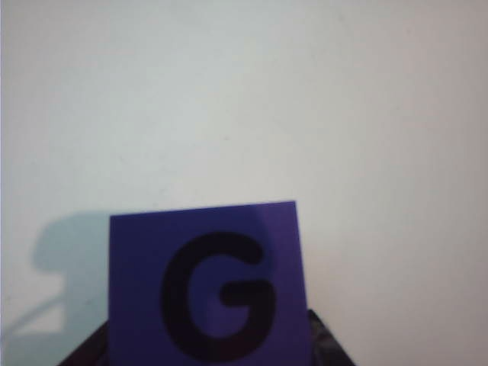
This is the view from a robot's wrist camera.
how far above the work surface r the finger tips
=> 65mm
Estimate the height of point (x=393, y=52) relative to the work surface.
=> 0mm
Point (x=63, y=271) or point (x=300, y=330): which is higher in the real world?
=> point (x=300, y=330)
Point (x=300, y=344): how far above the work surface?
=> 80mm
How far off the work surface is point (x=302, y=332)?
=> 80mm
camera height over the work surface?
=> 166mm
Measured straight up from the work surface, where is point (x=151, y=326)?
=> 76mm
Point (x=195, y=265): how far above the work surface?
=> 77mm
